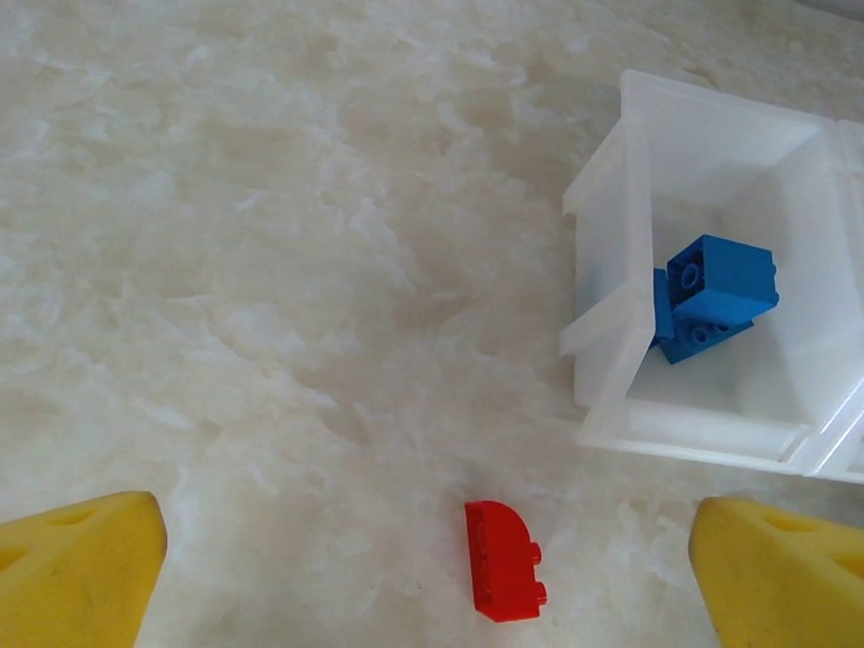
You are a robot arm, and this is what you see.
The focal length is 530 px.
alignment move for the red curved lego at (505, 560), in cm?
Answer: 3.3 centimetres right / 11.3 centimetres down
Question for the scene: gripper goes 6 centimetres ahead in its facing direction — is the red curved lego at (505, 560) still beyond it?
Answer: yep
